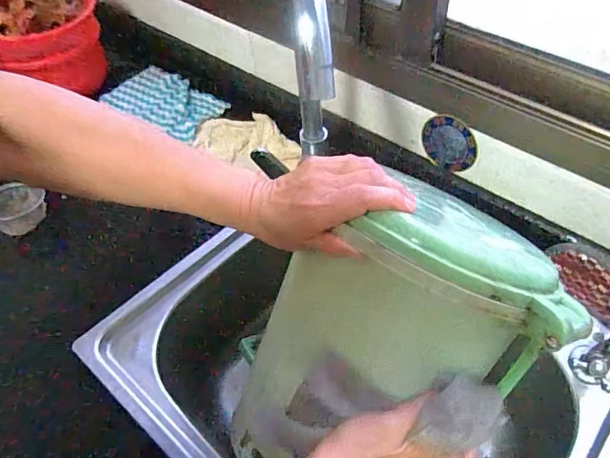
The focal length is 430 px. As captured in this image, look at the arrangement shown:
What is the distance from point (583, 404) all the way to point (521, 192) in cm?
24.4

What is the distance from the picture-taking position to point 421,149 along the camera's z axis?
0.572 m

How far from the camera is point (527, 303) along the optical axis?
305 mm

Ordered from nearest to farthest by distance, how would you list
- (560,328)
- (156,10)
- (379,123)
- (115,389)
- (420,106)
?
(560,328)
(115,389)
(420,106)
(379,123)
(156,10)

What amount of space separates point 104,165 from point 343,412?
25.8 cm

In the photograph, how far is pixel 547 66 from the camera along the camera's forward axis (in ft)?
1.444

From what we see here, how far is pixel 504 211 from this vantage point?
0.515 metres

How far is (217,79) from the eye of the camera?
0.790 meters

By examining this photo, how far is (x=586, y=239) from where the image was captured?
46.2cm

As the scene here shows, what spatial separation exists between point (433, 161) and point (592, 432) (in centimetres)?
36.2

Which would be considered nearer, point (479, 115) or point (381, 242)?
point (381, 242)

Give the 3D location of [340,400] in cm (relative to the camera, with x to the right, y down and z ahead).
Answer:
(3.0, 14.2, 34.5)

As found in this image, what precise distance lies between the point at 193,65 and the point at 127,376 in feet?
1.810

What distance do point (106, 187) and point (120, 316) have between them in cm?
21.8

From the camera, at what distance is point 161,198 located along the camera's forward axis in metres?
0.353

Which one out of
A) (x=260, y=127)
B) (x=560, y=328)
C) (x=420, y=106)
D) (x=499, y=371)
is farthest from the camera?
(x=260, y=127)

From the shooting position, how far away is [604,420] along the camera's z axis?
38.8 centimetres

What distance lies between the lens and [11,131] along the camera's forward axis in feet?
0.999

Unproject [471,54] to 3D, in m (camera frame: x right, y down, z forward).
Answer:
(0.187, -0.193, 0.487)

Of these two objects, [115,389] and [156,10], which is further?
[156,10]

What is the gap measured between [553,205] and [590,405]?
0.221m

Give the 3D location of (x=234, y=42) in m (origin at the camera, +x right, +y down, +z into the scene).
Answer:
(-0.105, -0.285, 0.723)

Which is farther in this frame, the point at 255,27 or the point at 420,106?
the point at 255,27
